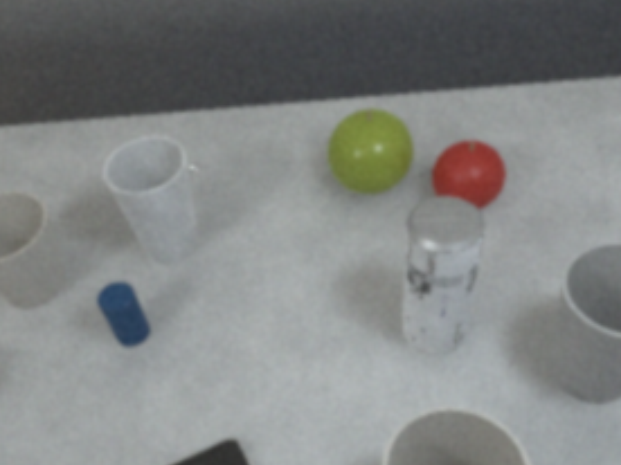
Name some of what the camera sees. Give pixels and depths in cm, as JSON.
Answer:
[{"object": "cylinder", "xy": [124, 313], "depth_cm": 57.9}]

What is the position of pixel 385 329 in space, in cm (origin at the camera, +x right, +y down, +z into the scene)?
(6.4, 8.3, 60.6)

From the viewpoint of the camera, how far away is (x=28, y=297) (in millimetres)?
636

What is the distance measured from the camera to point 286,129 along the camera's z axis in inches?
31.34

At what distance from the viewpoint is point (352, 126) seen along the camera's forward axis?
67.3 cm

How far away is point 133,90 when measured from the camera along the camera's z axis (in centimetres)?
99.1

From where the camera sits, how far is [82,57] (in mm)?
952

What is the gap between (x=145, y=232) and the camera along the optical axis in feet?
2.090

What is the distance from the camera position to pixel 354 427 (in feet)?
1.787

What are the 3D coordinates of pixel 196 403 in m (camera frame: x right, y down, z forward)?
(-0.093, 0.140, 0.570)

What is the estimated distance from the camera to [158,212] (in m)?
0.614
